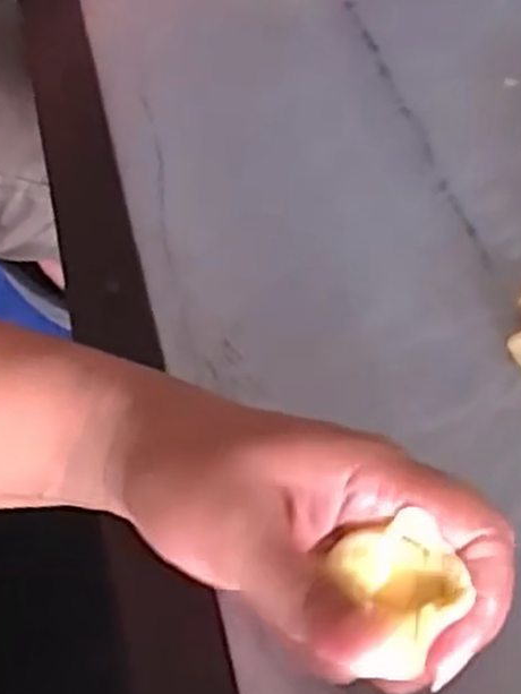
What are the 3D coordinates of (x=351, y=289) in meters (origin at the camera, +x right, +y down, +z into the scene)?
(0.043, -0.027, 0.420)

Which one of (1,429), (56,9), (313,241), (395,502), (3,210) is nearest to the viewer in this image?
(395,502)

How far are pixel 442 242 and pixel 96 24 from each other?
26.2 cm

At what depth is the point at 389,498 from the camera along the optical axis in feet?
0.906

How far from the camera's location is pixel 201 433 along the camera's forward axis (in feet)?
0.974

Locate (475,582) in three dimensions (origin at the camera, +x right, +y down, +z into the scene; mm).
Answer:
(63, 68, 267)

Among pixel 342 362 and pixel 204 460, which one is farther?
pixel 342 362

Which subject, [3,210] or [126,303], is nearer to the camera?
[126,303]

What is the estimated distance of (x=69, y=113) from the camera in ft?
1.534

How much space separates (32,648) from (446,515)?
190 millimetres

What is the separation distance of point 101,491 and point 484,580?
0.134 metres

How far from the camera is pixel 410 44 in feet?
1.636

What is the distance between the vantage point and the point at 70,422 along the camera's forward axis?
31.9 cm

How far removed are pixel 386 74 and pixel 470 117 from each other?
6.0 cm

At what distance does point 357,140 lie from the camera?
0.465 meters

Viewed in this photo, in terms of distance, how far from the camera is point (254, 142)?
18.41 inches

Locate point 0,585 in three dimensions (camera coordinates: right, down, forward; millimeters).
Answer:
(-98, 90, 379)

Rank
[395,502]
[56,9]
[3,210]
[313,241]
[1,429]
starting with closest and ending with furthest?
[395,502] → [1,429] → [313,241] → [56,9] → [3,210]

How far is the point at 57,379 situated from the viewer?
0.324m

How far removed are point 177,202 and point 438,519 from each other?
0.776 feet

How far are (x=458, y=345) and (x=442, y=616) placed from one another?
0.155 m

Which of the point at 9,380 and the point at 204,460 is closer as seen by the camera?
the point at 204,460

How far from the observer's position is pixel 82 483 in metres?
0.326
